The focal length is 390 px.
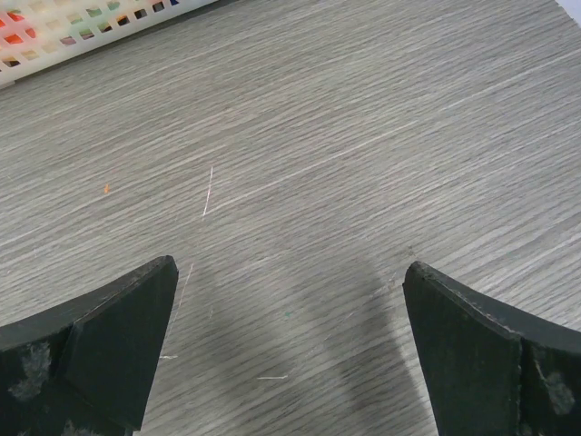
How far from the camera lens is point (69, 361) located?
0.268 ft

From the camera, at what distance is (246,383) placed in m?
0.165

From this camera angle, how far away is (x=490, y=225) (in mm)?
186

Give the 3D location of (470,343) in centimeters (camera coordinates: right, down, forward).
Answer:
(4.4, 3.0, 9.4)

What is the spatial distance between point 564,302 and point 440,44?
0.155 metres

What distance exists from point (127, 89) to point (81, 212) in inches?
3.04

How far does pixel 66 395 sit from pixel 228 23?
0.226 m

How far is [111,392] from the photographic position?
0.100 m

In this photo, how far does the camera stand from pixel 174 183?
0.666 feet

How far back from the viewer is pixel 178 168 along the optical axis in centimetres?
20.6

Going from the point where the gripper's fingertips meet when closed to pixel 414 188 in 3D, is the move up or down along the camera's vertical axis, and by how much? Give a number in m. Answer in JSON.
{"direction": "up", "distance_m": 0.035}

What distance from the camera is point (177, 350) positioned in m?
0.172

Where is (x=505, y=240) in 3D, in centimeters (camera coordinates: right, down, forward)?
(10.2, 1.1, 18.3)

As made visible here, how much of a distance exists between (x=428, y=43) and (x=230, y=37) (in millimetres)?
118

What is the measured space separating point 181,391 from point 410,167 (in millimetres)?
150

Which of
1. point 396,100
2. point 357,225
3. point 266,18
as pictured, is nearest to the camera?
point 357,225

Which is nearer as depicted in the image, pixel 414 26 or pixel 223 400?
pixel 223 400

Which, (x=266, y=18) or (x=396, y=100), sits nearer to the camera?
(x=396, y=100)

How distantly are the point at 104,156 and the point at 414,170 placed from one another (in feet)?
0.535

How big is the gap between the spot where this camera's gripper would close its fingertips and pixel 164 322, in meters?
0.049

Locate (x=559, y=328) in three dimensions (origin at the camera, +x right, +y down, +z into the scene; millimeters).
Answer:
(57, 24, 82)

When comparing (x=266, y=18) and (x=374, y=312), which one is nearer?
(x=374, y=312)

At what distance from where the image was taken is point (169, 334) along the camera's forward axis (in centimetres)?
17.4

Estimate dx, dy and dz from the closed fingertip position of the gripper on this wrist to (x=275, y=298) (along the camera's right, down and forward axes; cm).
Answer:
(-0.6, 1.7, 2.9)

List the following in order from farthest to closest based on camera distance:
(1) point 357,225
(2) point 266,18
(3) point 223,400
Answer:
(2) point 266,18, (1) point 357,225, (3) point 223,400

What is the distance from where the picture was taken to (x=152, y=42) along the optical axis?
0.787 feet

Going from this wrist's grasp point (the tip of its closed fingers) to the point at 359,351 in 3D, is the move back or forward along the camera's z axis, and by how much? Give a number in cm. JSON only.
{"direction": "forward", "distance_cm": 1.9}
